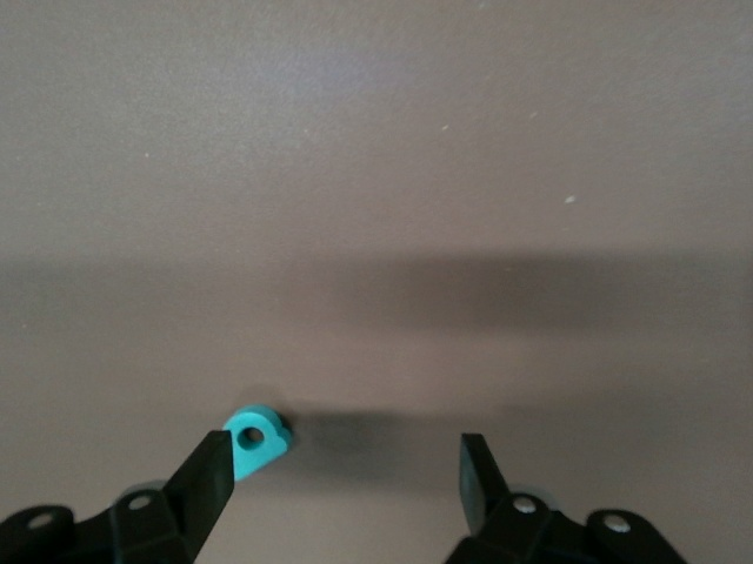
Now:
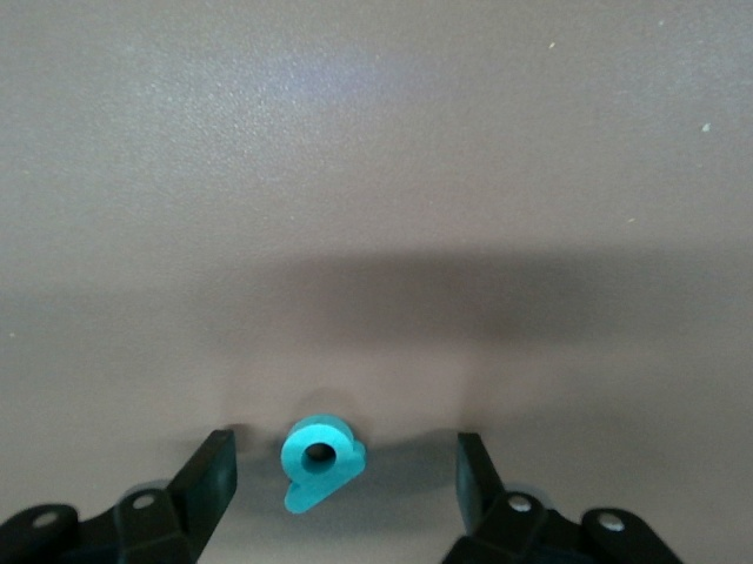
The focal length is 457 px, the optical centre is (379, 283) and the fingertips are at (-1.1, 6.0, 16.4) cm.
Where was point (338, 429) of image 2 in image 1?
[267, 418]
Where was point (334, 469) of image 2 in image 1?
[262, 448]
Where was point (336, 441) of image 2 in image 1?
[265, 427]
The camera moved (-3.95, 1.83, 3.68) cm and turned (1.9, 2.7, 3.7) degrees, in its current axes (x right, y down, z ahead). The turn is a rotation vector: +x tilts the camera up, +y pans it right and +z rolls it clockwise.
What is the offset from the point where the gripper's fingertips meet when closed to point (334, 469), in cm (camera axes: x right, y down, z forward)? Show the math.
Same point in image 1: (262, 448)
Lens distortion: small
With the camera's turn undone = (262, 448) rotated by (-1.9, -2.7, -3.7) degrees = (249, 476)
Shift in x = 249 − 334 = -85 px
Pixels from centre = 249 − 379 = -130 px
Depth = (focal length × move right − pixels from centre × move ahead) ÷ shift = (457 × (-3.95) − (-130) × 3.68) ÷ (-85) = (-1805.15 − (-478.4)) ÷ (-85) = -1326.75 ÷ (-85) = 15.6 cm
Right of the camera = (x − centre x) × depth ÷ focal length = (334 − 379) × 15.6 ÷ 457 = -1.5 cm
Down from the camera = (y − centre y) × depth ÷ focal length = (469 − 283) × 15.6 ÷ 457 = 6.3 cm
From the fingertips = (right, down, depth) − fingertips = (-1.5, 6.3, 15.6) − (-1.1, 6.0, 16.4) = (-0.4, 0.3, -0.8) cm
Between the fingers? yes
